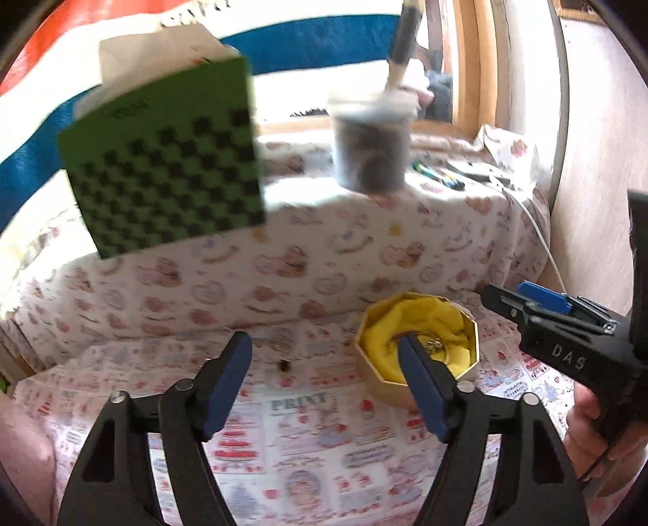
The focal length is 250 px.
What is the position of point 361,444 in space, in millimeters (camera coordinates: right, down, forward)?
(33, 149, 172)

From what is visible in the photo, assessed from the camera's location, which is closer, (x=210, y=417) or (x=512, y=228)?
(x=210, y=417)

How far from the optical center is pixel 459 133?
338 millimetres

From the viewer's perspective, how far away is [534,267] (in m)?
0.306

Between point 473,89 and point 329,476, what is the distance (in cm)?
56.4

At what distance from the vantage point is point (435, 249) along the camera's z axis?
10.55 inches

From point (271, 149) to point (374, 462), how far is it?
0.345m

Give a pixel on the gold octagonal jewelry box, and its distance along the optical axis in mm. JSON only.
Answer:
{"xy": [379, 384], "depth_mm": 190}

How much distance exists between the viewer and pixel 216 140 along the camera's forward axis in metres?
0.142

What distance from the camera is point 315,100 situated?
9.01 inches

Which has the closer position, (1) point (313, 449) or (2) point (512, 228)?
(1) point (313, 449)

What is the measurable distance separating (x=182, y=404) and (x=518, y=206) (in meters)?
0.368

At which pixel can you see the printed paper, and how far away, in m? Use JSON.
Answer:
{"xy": [300, 437], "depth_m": 0.182}

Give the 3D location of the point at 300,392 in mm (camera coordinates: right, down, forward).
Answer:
(-21, 119, 220)

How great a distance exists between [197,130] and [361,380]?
256 mm

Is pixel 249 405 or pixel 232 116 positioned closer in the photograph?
pixel 232 116

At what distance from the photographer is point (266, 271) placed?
24.5cm

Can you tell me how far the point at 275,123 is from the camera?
300mm

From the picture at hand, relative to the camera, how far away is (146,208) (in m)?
0.157
